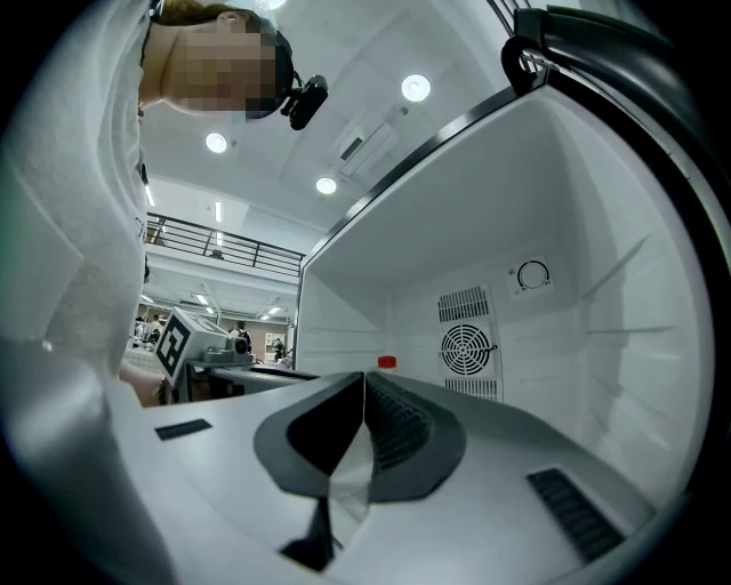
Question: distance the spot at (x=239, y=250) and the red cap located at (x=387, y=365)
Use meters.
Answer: 4.56 m

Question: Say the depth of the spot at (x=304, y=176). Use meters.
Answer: 3.38 m

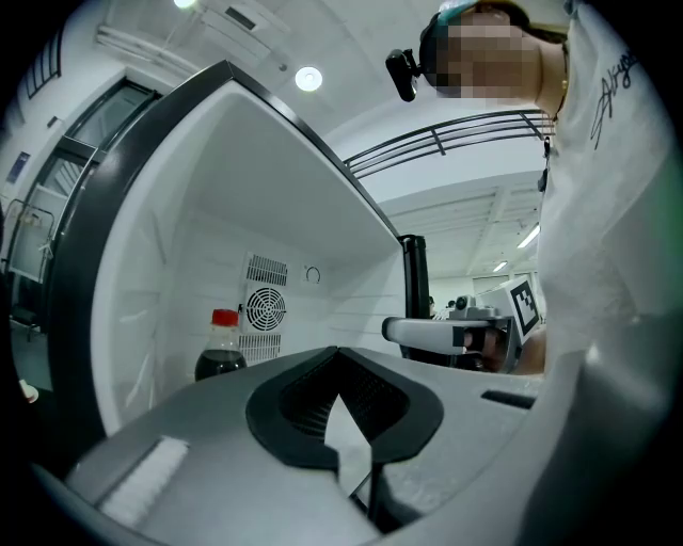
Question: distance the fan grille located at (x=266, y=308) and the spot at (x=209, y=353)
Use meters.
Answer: 0.16 m

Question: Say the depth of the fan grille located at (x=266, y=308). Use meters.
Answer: 0.29 m

